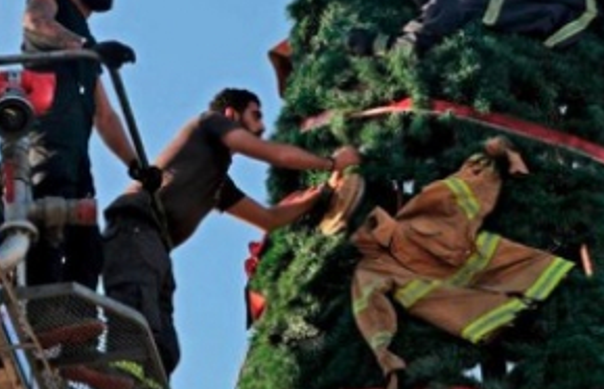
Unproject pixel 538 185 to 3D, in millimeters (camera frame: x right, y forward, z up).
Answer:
(1299, 17450, 52)

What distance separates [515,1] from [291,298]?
223 centimetres

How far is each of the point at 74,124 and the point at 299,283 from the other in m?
1.58

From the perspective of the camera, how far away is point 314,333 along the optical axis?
17.3 metres

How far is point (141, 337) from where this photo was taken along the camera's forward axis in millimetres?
16653

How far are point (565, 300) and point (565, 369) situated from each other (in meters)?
0.50

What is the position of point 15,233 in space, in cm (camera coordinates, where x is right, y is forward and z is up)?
(-146, 1614, -20)

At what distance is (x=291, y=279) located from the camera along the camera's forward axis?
17.6 m

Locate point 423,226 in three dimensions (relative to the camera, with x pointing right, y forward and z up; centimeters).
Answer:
(66, 1730, -18)

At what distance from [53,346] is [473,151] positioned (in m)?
2.64

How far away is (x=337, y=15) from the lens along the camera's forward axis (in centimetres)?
1864

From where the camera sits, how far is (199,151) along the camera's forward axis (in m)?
17.9

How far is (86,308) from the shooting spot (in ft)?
54.5

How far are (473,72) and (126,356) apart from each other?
268 centimetres

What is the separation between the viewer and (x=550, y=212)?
17.3 m

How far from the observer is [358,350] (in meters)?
17.1

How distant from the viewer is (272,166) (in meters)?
18.3

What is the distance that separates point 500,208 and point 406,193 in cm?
60
